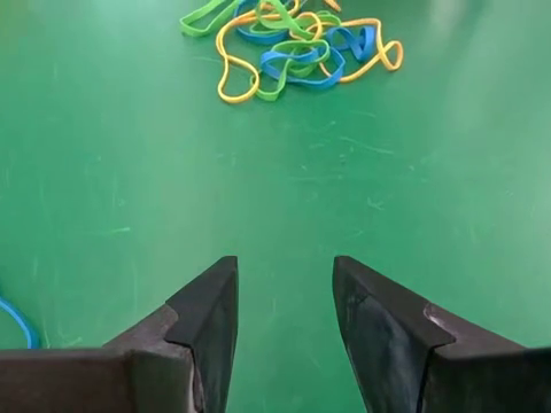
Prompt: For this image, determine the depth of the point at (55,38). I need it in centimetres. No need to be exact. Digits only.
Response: 29

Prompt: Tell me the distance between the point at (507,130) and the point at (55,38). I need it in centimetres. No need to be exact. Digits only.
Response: 35

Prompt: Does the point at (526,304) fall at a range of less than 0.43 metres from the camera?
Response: Yes.

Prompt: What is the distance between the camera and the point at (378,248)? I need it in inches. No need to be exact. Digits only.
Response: 8

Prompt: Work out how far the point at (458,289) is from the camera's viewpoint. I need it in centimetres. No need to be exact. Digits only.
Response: 19

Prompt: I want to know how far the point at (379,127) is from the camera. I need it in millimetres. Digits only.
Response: 250

